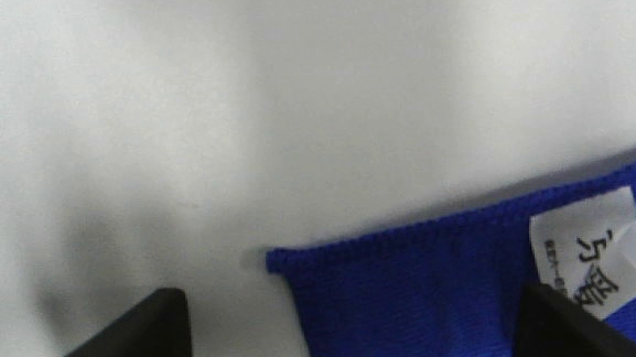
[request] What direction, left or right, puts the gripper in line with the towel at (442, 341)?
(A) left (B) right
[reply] B
